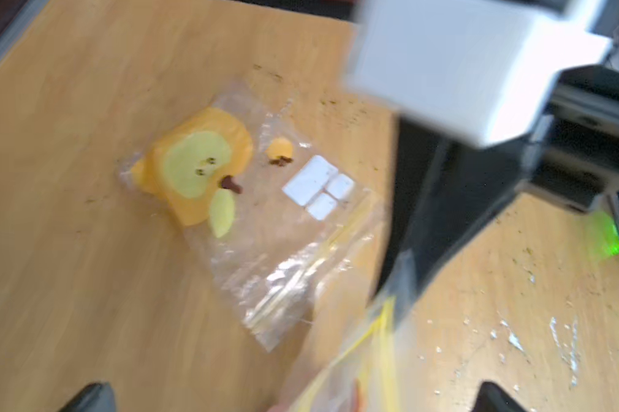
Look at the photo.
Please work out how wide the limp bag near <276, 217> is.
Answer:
195 mm
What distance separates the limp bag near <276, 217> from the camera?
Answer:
396 mm
